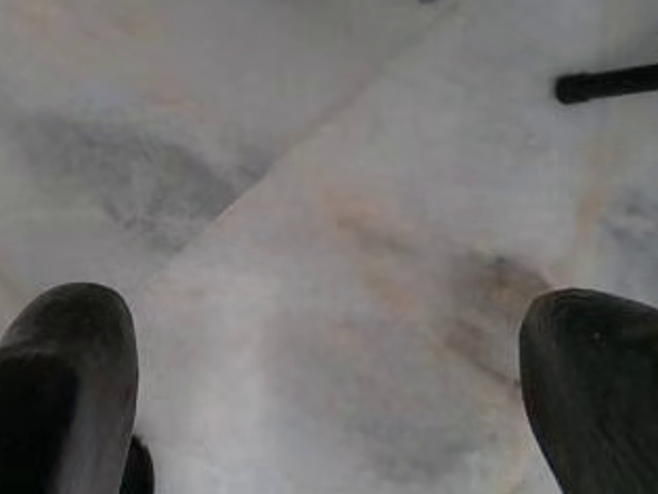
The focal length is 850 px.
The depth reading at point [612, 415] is 0.084 m.
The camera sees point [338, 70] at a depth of 0.701 m.
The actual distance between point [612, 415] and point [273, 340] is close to 0.593 m.
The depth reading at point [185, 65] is 0.678 m.
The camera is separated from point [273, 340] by 0.669 m.
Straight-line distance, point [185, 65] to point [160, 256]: 0.157 m.
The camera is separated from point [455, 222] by 0.707 m.
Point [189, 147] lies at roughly 0.672 m from the camera.
